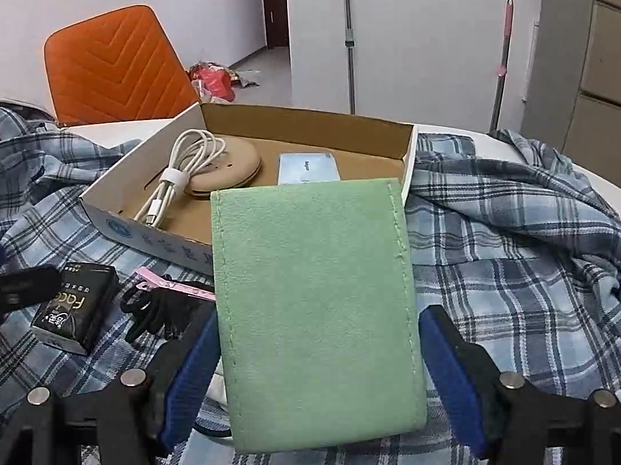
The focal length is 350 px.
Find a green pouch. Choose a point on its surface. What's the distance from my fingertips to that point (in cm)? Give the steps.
Where the fingertips would meet: at (321, 314), depth ≈ 12.9 cm
Green pouch: at (318, 316), depth ≈ 11.3 cm
Ahead = object depth − fingertip depth = 11.3 − 12.9 = -1.6 cm
Right of the fingertips ≈ -0.1 cm
Down from the fingertips ≈ -0.4 cm
Straight-line distance = √(ahead² + right² + down²) = √((-1.6)² + (-0.1)² + (-0.4)²) = 1.7 cm
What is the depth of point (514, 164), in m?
0.262
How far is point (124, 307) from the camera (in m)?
0.193
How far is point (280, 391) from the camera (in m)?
0.104
